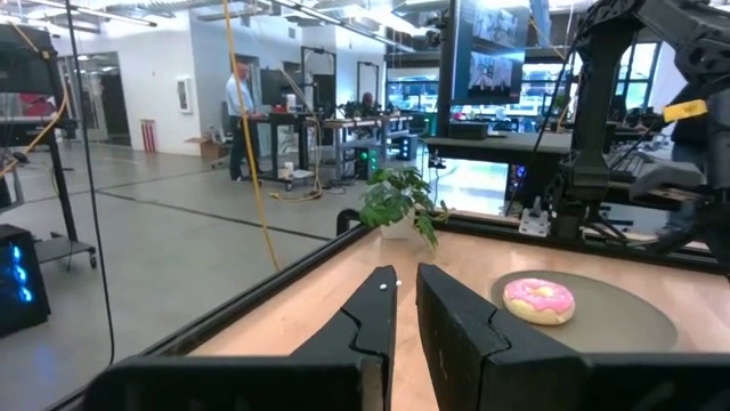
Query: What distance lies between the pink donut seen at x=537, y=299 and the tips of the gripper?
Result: approx. 39 cm
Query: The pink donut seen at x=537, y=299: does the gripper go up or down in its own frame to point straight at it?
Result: down
